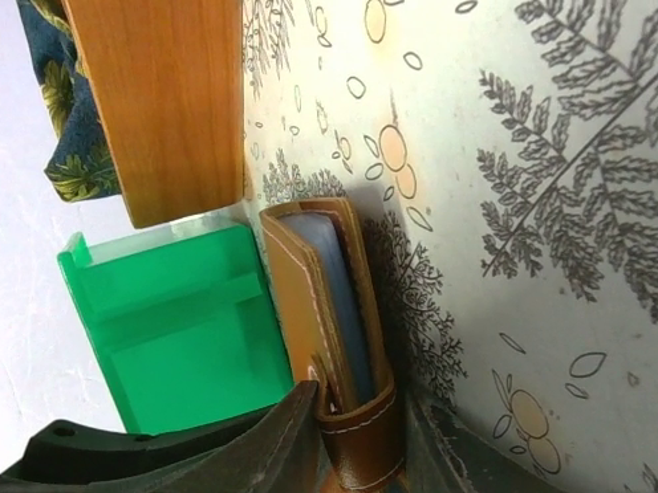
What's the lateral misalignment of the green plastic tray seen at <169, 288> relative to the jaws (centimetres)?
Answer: Left by 8.3 cm.
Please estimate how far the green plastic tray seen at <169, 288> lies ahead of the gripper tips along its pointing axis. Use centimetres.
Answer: Around 8.5 cm.
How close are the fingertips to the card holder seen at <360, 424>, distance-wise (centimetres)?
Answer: Around 1.3 cm.
